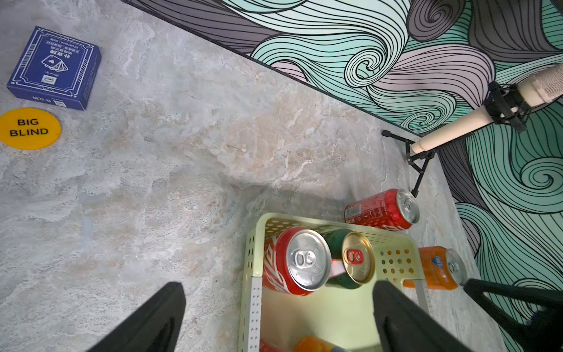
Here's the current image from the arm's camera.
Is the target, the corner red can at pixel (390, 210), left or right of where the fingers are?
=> Right.
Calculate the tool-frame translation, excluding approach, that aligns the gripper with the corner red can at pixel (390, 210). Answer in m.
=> 0.176 m to the right; 0.092 m down.
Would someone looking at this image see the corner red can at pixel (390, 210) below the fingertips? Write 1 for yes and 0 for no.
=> 0.
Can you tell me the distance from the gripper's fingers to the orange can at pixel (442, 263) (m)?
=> 0.349 m.
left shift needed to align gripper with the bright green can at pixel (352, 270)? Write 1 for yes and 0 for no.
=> 0
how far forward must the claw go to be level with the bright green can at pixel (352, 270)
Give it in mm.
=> 91 mm.
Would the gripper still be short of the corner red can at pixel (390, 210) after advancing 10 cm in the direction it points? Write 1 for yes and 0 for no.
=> 1
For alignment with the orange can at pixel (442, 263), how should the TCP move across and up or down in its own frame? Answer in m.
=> 0.263 m to the right; 0.164 m down.
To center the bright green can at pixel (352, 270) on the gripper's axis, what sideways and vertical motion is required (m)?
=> 0.083 m to the right; 0.096 m down.
